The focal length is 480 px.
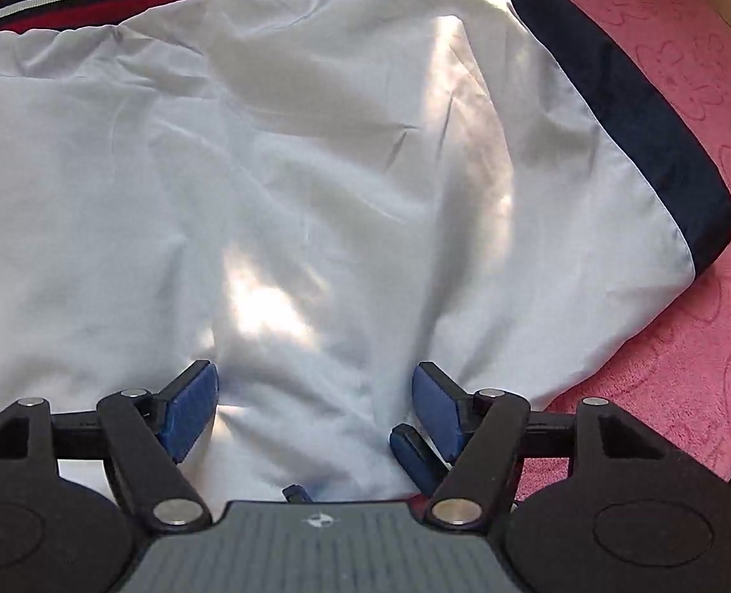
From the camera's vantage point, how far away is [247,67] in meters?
0.17

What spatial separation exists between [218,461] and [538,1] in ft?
0.85

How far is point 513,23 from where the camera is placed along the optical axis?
18.8 centimetres

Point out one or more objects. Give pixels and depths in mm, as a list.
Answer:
- jacket (206, 177): 164 mm

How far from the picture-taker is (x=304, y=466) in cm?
14.5

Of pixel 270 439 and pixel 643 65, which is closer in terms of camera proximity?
pixel 270 439

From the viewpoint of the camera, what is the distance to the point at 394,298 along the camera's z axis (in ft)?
0.53

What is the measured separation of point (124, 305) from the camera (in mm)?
136

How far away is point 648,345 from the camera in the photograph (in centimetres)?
20.0

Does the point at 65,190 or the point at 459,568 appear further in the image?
the point at 65,190

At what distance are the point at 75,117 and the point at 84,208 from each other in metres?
0.04

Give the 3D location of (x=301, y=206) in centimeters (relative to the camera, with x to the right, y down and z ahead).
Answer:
(-2.3, -3.2, 16.6)

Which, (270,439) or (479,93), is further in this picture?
(479,93)

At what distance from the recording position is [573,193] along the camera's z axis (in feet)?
0.65

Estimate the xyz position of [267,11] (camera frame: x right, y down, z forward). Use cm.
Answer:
(-4.2, -12.7, 18.1)

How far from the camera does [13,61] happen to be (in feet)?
0.47

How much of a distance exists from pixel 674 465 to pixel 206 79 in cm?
20.3
